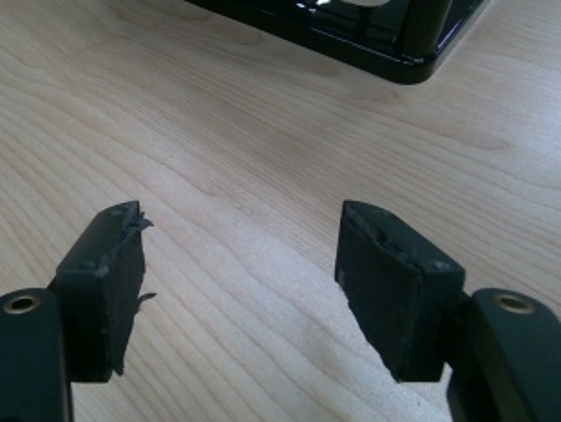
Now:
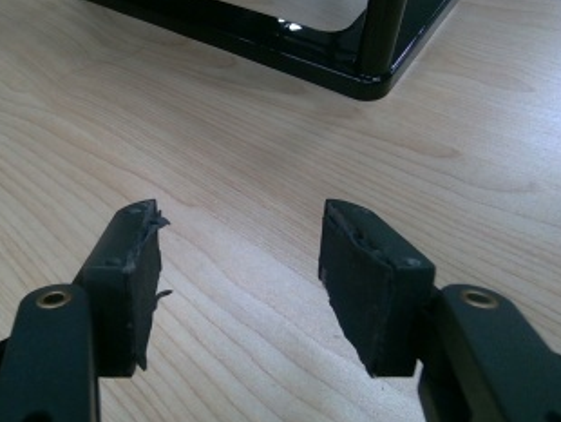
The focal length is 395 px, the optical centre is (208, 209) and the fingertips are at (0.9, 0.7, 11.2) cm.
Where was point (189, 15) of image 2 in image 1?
out of view
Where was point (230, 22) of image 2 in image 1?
out of view
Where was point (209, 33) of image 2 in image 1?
[233, 6]
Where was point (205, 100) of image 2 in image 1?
[229, 80]
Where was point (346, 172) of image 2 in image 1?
[382, 163]
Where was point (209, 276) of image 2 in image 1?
[230, 271]
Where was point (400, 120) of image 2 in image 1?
[444, 106]
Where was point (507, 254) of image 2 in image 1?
out of view
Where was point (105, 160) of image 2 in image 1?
[121, 143]
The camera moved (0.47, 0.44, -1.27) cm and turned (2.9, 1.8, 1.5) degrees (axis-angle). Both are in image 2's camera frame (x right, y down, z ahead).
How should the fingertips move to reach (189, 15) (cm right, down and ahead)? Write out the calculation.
In image 1: out of view, so can't triangulate
Estimated depth ≈ 26.2 cm
Right of the camera = (x - centre x) · depth / focal length = (189 - 208) · 26.2 / 395 = -1.3 cm
Down from the camera = (y - centre y) · depth / focal length = (15 - 209) · 26.2 / 395 = -12.9 cm
Offset = (right, down, depth) - fingertips = (-1.3, -12.9, 26.2) - (0.9, 0.7, 11.2) = (-2.2, -13.6, 15.0) cm
Would closing now pinch that exact spot? no
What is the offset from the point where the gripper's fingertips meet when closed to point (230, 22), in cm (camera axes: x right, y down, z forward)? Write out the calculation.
In image 1: out of view, so can't triangulate
Estimated depth ≈ 25.0 cm
Right of the camera = (x - centre x) · depth / focal length = (230 - 208) · 25.0 / 395 = 1.4 cm
Down from the camera = (y - centre y) · depth / focal length = (22 - 209) · 25.0 / 395 = -11.8 cm
Offset = (right, down, depth) - fingertips = (1.4, -11.8, 25.0) - (0.9, 0.7, 11.2) = (0.5, -12.5, 13.8) cm
Would closing now pinch that exact spot? no
